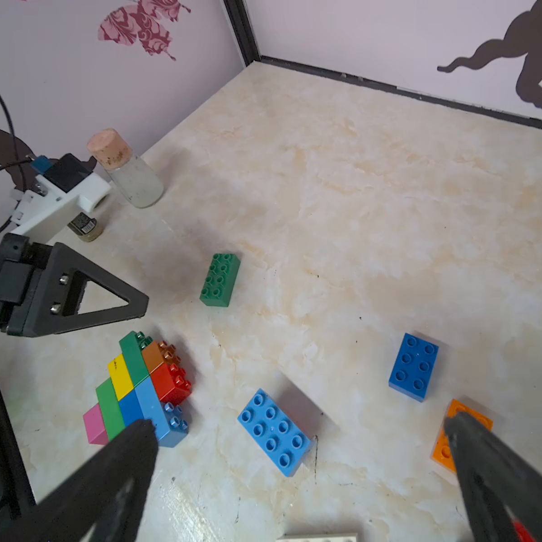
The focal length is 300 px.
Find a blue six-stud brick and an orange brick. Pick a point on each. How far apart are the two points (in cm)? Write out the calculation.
Blue six-stud brick: pixel (416, 356), depth ≈ 29.4 cm
Orange brick: pixel (440, 456), depth ≈ 25.5 cm
Gap in the image plane ≈ 6.7 cm
Depth gap = 29.4 - 25.5 = 3.9 cm
Total distance = √(gap in the image plane² + depth gap²) = √(6.7² + 3.9²) = 7.8 cm
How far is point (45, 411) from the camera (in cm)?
37.4
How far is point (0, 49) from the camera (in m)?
0.480
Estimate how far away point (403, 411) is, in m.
0.291
